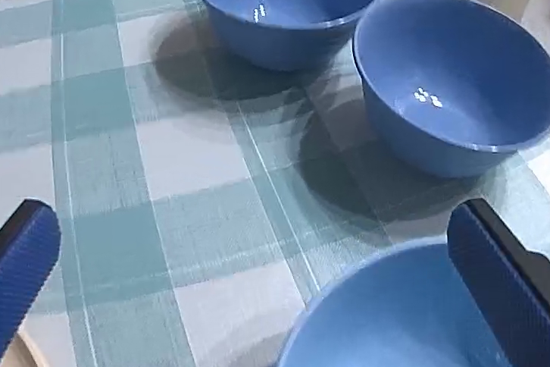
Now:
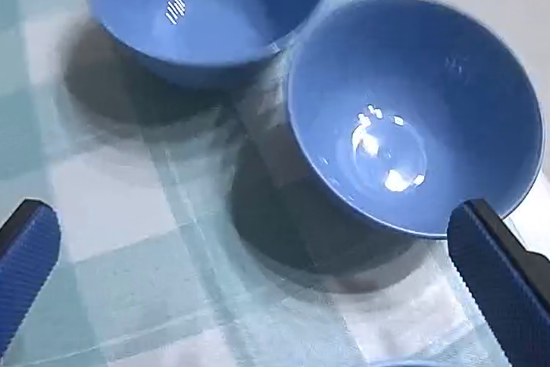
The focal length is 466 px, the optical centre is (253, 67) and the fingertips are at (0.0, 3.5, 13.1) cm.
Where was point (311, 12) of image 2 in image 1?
[372, 1]
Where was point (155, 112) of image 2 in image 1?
[233, 90]
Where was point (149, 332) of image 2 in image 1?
[219, 262]
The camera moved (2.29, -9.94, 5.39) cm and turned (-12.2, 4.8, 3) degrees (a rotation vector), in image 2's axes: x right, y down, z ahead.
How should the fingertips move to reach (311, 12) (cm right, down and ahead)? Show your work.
Same point in image 1: (372, 1)
Lens distortion: small
Without the rotation = (372, 1) rotated by (12.2, -4.8, -3) degrees = (330, -108)
Parallax in y = -108 - 12 = -120 px
Pixels from centre = -108 - 67 = -175 px
Depth = (focal length * move down - pixels from centre * move ahead) / parallax = (466 * (-9.94) - (-175) * 5.39) / (-120) = (-4632.04 - (-943.25)) / (-120) = -3688.79 / (-120) = 30.7 cm
Right of the camera = (x - centre x) * depth / focal length = (311 - 253) * 30.7 / 466 = 3.8 cm
Down from the camera = (y - centre y) * depth / focal length = (12 - 67) * 30.7 / 466 = -3.6 cm
Offset = (right, down, depth) - fingertips = (3.8, -3.6, 30.7) - (0.0, 3.5, 13.1) = (3.8, -7.1, 17.6) cm
Between the fingers? no
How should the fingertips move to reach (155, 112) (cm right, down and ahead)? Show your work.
Same point in image 1: (233, 90)
Lens distortion: small
Without the rotation = (233, 90) rotated by (12.2, -4.8, -3) degrees = (192, -8)
Parallax in y = -8 - 112 = -120 px
Pixels from centre = -8 - 67 = -75 px
Depth = (focal length * move down - pixels from centre * move ahead) / parallax = (466 * (-9.94) - (-75) * 5.39) / (-120) = (-4632.04 - (-404.25)) / (-120) = -4227.79 / (-120) = 35.2 cm
Right of the camera ~ -7.6 cm
Down from the camera ~ 3.4 cm
Offset = (right, down, depth) - fingertips = (-7.6, 3.4, 35.2) - (0.0, 3.5, 13.1) = (-7.6, -0.1, 22.1) cm
Between the fingers? no
